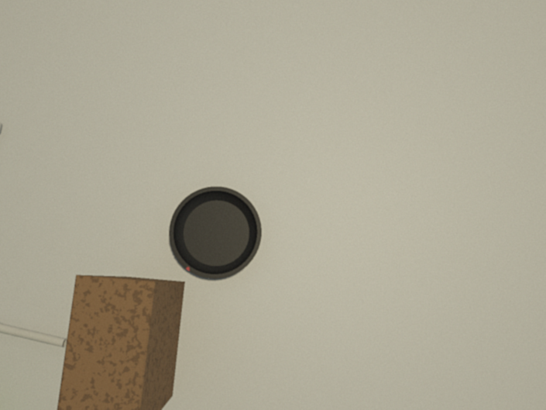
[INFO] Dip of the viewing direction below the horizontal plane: 82 deg
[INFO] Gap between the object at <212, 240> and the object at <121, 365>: 0.008 m
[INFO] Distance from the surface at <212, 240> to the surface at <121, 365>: 0.118 m
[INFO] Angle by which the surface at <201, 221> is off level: 0 deg
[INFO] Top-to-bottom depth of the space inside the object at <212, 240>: 0.007 m
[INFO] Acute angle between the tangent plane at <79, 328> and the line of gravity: 90 deg
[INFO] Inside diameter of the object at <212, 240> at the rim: 0.055 m
